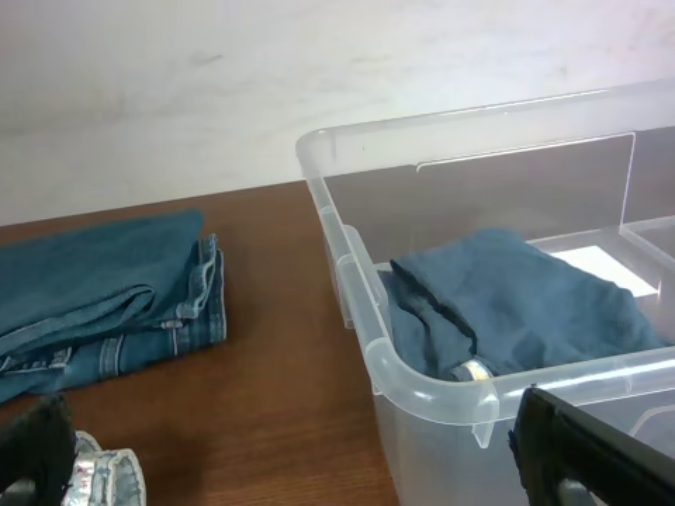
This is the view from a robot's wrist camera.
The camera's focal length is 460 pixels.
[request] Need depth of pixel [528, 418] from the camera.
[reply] 9.4 centimeters
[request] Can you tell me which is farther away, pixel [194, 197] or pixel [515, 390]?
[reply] pixel [194, 197]
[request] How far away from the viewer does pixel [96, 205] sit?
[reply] 60.3 centimeters
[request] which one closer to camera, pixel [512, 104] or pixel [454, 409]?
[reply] pixel [454, 409]
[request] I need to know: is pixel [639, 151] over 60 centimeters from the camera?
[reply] no
